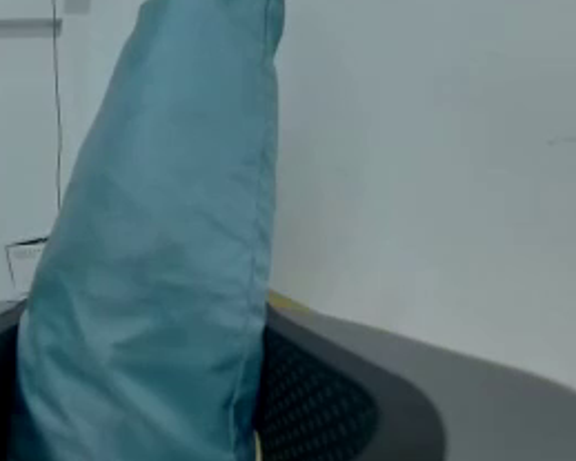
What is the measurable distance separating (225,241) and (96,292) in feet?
0.125

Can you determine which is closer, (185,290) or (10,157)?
(185,290)

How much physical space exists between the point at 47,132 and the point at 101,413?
3.918 feet

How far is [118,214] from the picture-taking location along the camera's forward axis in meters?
0.083

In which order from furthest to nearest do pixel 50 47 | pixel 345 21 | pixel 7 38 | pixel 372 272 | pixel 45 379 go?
pixel 50 47 → pixel 7 38 → pixel 372 272 → pixel 345 21 → pixel 45 379

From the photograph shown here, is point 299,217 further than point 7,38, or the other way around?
point 7,38

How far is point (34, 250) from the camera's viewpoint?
3.156 ft

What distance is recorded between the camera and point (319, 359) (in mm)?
86

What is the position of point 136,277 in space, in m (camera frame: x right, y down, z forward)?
(-0.038, 0.014, 0.083)

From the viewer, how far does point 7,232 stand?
90.3cm

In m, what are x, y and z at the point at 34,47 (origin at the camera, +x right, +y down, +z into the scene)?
(-0.821, -0.599, 0.784)

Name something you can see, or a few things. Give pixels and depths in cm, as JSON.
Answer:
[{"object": "umbrella", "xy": [161, 292], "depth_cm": 8.5}]

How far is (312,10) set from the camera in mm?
444

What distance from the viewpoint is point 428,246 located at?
473 mm

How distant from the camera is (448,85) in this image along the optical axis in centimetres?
38.8

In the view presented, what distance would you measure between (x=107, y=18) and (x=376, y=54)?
842 mm

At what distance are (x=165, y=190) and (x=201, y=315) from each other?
0.035 meters

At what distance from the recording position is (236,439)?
91 millimetres
